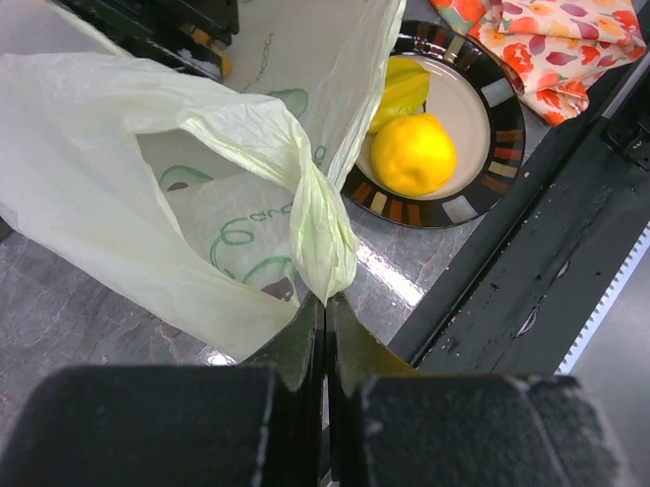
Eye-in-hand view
If you stretched a string from the surface at x=537, y=319 straight to the surface at x=513, y=357, how long would it be in cm?
4.8 centimeters.
Estimate depth: the surface at x=520, y=168. (in cm)
39.8 centimeters.
Which of these is closer to the viewer: the surface at x=596, y=208 or the surface at x=177, y=416?
The surface at x=177, y=416.
please estimate depth for the surface at x=513, y=357
(in cm)
39.0 centimeters.
Roughly how far is the surface at x=444, y=79 from the surface at x=520, y=168 in the actual scene in cm?
12.4 centimeters.
Along the viewing direction, how far away is the surface at x=627, y=40 in cm?
43.2 centimeters.
What's the camera depth reading for the surface at x=537, y=319 in cm?
40.0 centimeters.
Checking: how far is the surface at x=444, y=79 from my camera right now in cm?
42.1 centimeters.
